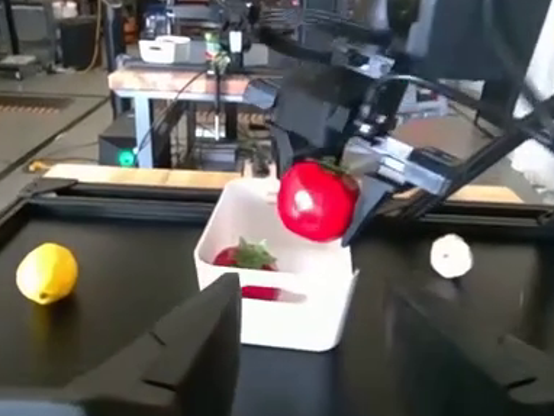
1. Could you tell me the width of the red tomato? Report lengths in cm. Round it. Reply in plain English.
Roughly 6 cm.
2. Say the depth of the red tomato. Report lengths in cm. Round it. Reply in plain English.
That's 35 cm.
